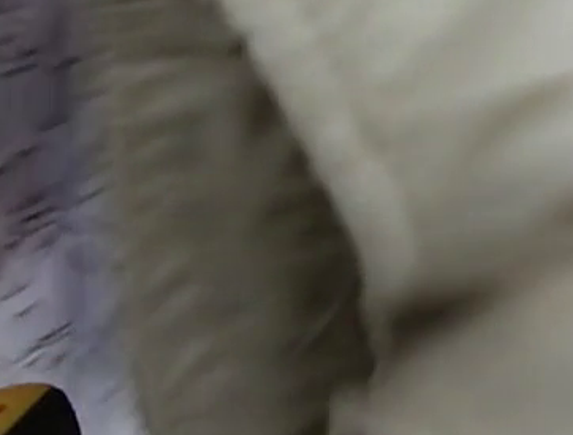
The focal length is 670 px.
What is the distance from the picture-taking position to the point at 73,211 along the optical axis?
14.4 centimetres

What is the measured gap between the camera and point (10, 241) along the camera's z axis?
0.125m

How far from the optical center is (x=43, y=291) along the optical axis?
0.462 feet

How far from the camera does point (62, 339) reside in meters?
0.152

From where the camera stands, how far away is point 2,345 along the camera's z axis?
0.426ft

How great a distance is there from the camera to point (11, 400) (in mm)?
89

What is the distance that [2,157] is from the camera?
0.380 ft

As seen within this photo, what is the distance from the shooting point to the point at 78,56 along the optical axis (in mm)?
129
